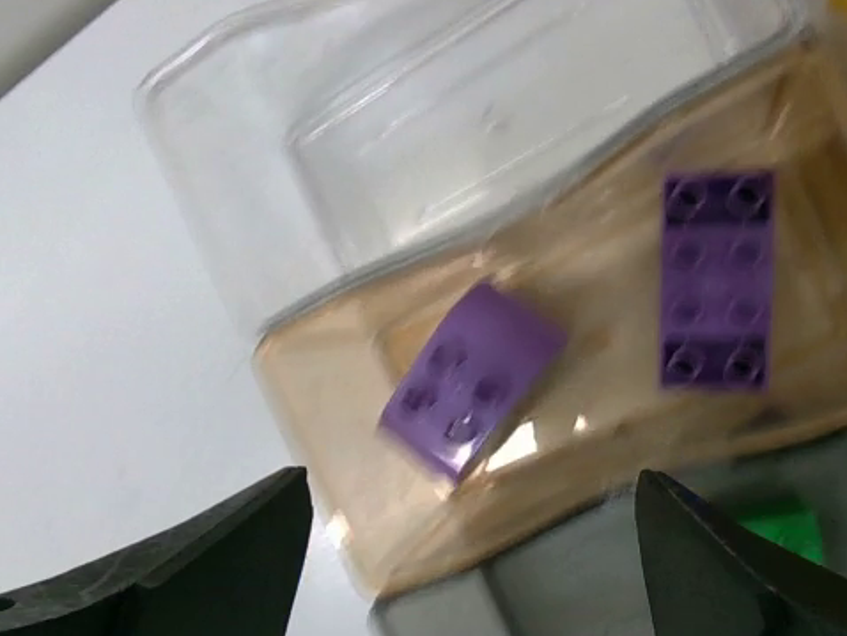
How far are you from the container @ 381,146? Measure from the fingertips. [centimetres] Leave out the unit.
Answer: 15
Robot, how far are your fingertips from the purple brick @ 488,353 (centimetres)? Leave out the unit.
Answer: 6
